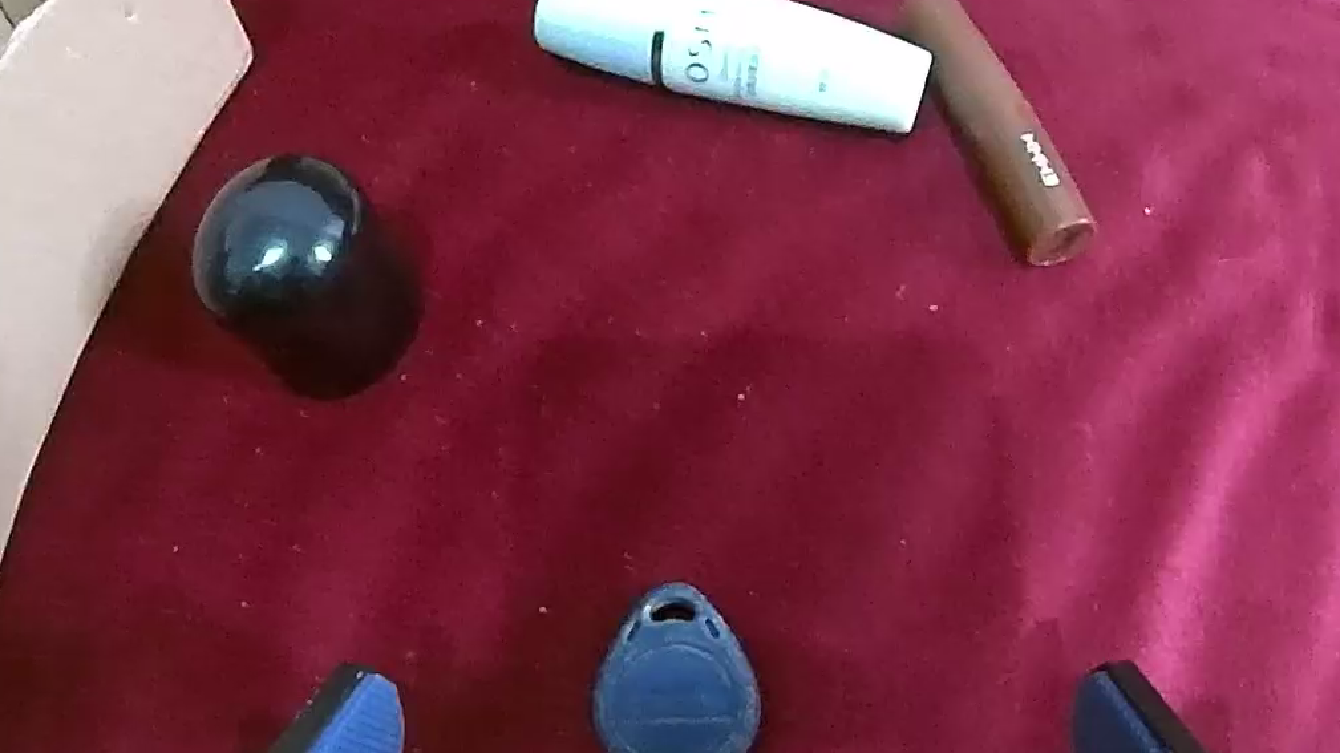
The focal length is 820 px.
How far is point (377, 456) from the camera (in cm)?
14.8
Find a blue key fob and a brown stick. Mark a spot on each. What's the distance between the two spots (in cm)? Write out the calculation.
Blue key fob: at (679, 684), depth ≈ 12.8 cm
Brown stick: at (1048, 222), depth ≈ 15.1 cm
Gap in the image plane ≈ 10.9 cm
Depth gap = 15.1 − 12.8 = 2.3 cm
Straight-line distance = √(gap in the image plane² + depth gap²) = √(10.9² + 2.3²) = 11.1 cm
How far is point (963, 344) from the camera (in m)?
0.158
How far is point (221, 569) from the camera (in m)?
0.138
